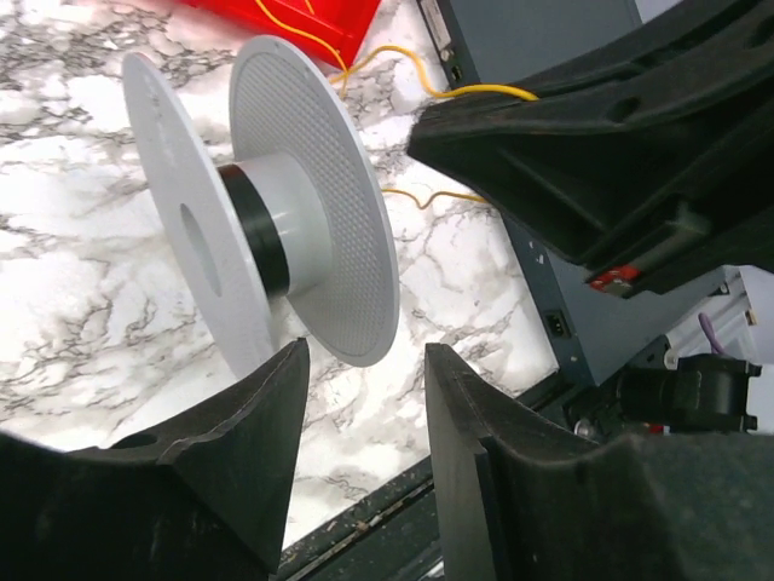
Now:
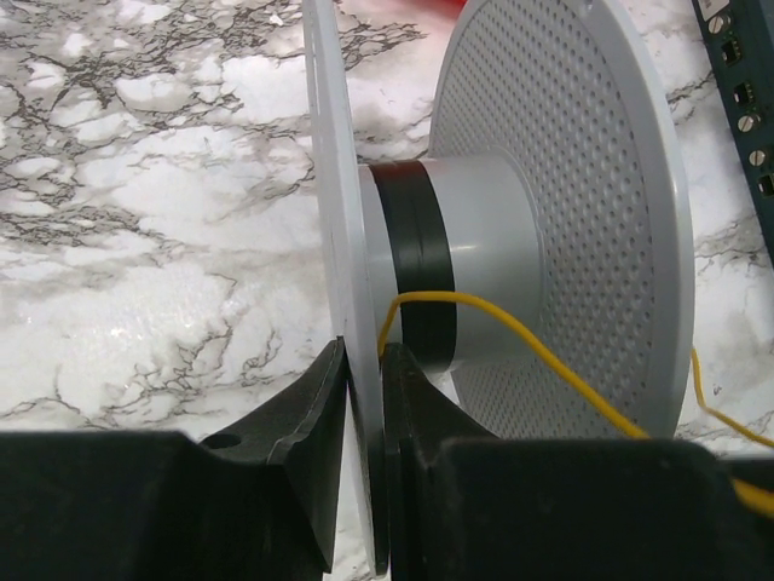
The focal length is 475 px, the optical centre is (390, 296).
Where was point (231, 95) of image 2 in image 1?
[79, 108]
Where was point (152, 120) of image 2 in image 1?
[5, 132]
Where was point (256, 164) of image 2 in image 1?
[112, 166]
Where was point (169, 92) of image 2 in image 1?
[18, 107]
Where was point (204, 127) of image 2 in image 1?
[58, 137]
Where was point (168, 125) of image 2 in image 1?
[22, 135]
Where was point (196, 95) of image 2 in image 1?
[45, 109]
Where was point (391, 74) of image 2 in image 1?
[216, 90]
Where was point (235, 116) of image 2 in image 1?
[86, 127]
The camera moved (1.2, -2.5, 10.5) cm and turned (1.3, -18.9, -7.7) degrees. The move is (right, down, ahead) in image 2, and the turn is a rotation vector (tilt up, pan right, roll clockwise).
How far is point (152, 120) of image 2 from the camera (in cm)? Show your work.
Match in image 1: (5, 132)
Lens distortion: small
Without the rotation = (5, 132) rotated by (-1.3, 18.9, 7.7) degrees = (236, 138)
Disparity in x = 236 - 152 = 84 px
Pixels from centre = 236 - 390 = -154 px
Depth = (focal length * move right - pixels from centre * move ahead) / disparity = (475 * 1.2 - (-154) * 10.5) / 84 = (570 - (-1617)) / 84 = 2187 / 84 = 26.0 cm
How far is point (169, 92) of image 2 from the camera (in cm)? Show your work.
Match in image 1: (18, 107)
Lens distortion: small
Without the rotation = (18, 107) rotated by (-1.3, 18.9, 7.7) degrees = (248, 118)
Disparity in x = 248 - 169 = 79 px
Pixels from centre = 248 - 390 = -142 px
Depth = (focal length * move right - pixels from centre * move ahead) / disparity = (475 * 1.2 - (-142) * 10.5) / 79 = (570 - (-1491)) / 79 = 2061 / 79 = 26.1 cm
